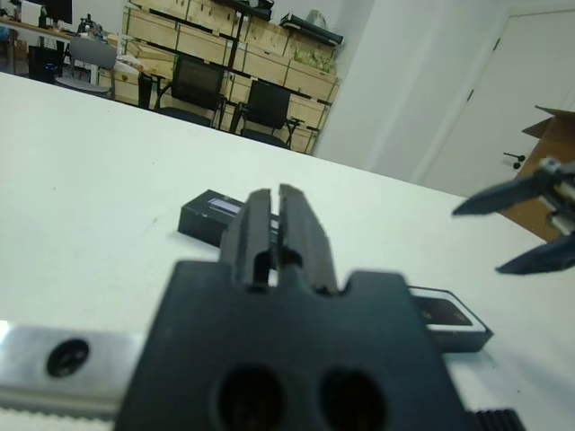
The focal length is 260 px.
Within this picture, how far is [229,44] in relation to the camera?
232.1 centimetres

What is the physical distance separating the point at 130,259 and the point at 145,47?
8.986 feet

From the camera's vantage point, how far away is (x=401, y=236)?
0.385 metres

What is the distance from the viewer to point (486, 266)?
382 mm

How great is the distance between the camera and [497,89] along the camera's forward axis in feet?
6.938

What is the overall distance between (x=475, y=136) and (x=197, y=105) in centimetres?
239.1

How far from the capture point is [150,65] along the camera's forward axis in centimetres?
231.3

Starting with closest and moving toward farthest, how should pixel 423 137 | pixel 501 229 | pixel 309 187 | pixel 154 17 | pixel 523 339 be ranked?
1. pixel 523 339
2. pixel 309 187
3. pixel 501 229
4. pixel 154 17
5. pixel 423 137

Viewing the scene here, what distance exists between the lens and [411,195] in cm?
63.0

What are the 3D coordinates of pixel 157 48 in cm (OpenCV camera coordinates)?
(-100.6, -146.2, 227.2)

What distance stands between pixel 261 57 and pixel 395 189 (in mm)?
2277

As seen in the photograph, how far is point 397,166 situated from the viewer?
2837 mm

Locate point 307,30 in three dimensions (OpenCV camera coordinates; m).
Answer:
(0.299, -1.679, 2.363)

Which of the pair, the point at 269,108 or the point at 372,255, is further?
the point at 269,108

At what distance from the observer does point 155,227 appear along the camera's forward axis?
231 mm

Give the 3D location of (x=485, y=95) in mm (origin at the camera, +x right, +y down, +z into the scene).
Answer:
(1792, -1033, 2211)

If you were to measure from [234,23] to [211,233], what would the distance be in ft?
8.678

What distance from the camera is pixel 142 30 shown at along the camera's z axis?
7.268 feet

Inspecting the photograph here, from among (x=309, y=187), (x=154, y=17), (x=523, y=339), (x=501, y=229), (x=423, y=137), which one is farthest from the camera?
(x=423, y=137)

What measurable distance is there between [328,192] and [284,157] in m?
0.169

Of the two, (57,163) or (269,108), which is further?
(269,108)

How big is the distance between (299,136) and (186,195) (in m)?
2.651

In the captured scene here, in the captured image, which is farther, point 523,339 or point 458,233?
point 458,233
